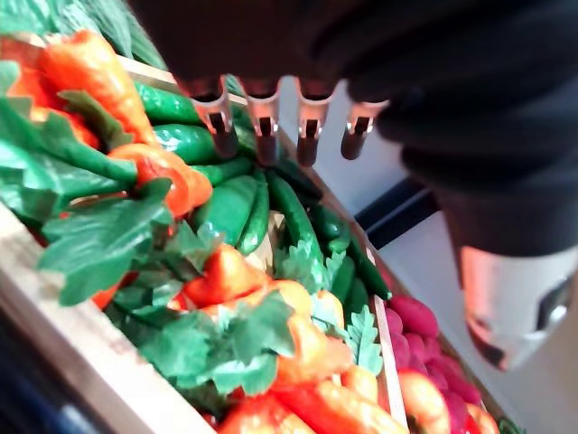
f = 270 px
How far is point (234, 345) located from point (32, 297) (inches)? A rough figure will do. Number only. 3
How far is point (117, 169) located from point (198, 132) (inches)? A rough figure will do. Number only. 7
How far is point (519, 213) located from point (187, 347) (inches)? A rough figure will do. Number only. 5
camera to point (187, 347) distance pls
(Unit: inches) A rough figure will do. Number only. 5
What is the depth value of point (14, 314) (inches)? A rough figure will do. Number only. 4
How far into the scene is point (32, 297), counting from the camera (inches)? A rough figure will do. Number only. 4
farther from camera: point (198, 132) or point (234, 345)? point (198, 132)
